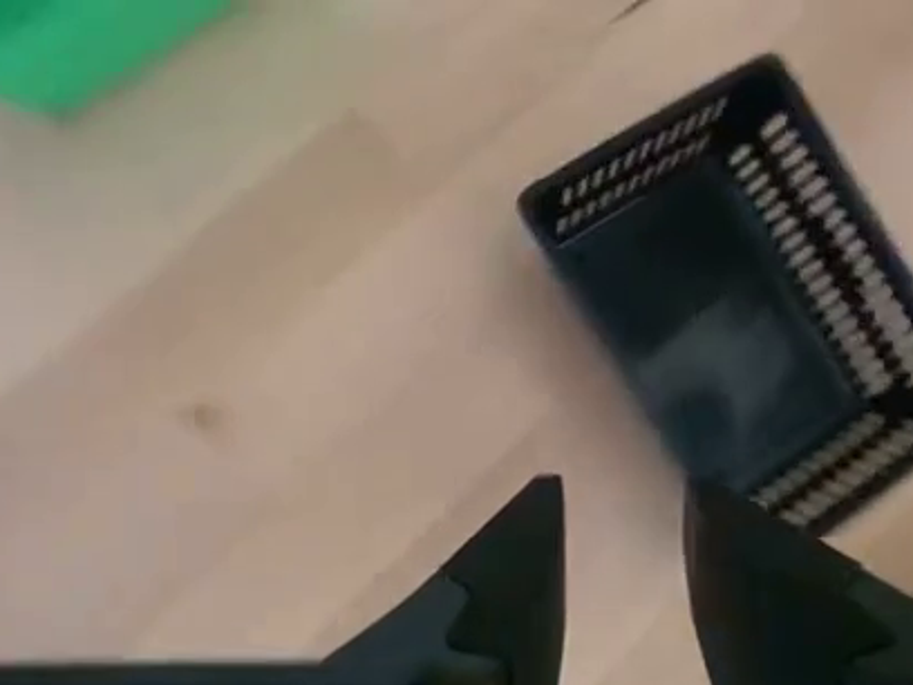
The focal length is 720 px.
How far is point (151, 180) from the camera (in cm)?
27.6
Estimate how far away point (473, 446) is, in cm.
29.1
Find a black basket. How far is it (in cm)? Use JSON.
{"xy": [744, 336], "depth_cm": 31.1}
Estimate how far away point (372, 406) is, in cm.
28.5
